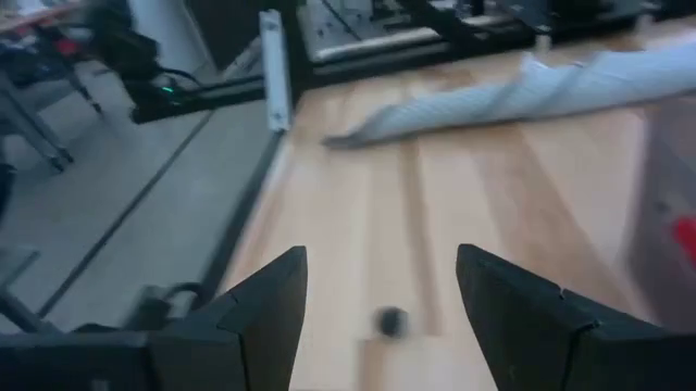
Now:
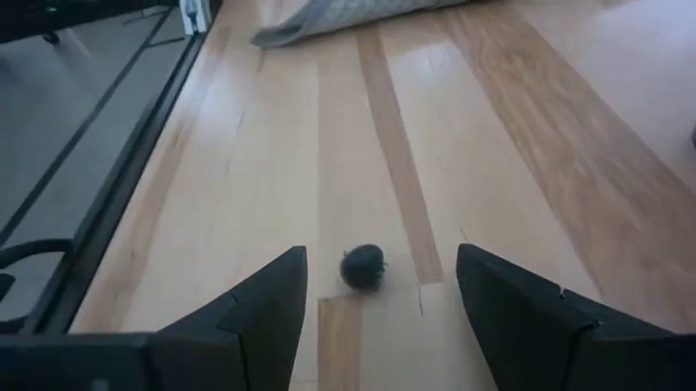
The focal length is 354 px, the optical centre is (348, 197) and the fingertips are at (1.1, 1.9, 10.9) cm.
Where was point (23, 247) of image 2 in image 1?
[177, 286]
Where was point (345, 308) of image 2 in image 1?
[378, 348]
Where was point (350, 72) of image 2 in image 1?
[391, 173]
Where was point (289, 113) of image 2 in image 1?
[345, 202]
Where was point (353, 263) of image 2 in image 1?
[383, 317]
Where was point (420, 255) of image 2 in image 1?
[429, 313]
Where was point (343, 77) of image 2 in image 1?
[385, 176]
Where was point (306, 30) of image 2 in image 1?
[362, 138]
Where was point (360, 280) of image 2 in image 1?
[387, 329]
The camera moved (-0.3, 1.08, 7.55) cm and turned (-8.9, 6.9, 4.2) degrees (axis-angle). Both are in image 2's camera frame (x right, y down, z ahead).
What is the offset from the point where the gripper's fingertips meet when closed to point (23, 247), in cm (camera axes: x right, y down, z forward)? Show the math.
Same point in image 1: (177, 286)
Lens distortion: small
Without the rotation = (177, 286) rotated by (8.9, -6.9, -4.2) degrees = (133, 247)
Parallax in x = 133 - 23 = 110 px
Pixels from centre = 133 - 348 = -215 px
Depth = (focal length × move right - pixels from centre × move ahead) / parallax = (354 × (-0.3) - (-215) × 7.55) / 110 = (-106.2 - (-1623.25)) / 110 = 1517.05 / 110 = 13.8 cm
Right of the camera ≈ -12.9 cm
Down from the camera ≈ 1.9 cm
Offset = (right, down, depth) - fingertips = (-12.9, 1.9, 13.8) - (1.1, 1.9, 10.9) = (-14.0, 0.0, 2.9) cm
Between the fingers? no
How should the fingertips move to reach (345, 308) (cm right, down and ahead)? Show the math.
Same point in image 1: (378, 348)
Lens distortion: small
Without the rotation = (378, 348) rotated by (8.9, -6.9, -4.2) degrees = (343, 285)
Parallax in y = 285 - 308 = -23 px
Pixels from centre = 285 - 197 = 88 px
Depth = (focal length × move down - pixels from centre × move ahead) / parallax = (354 × 1.08 - 88 × 7.55) / (-23) = (382.32 - 664.4) / (-23) = -282.08 / (-23) = 12.3 cm
Right of the camera = (x - centre x) × depth / focal length = (345 - 348) × 12.3 / 354 = -0.1 cm
Down from the camera = (y - centre y) × depth / focal length = (308 - 197) × 12.3 / 354 = 3.9 cm
Offset = (right, down, depth) - fingertips = (-0.1, 3.9, 12.3) - (1.1, 1.9, 10.9) = (-1.2, 2.0, 1.4) cm
Between the fingers? no
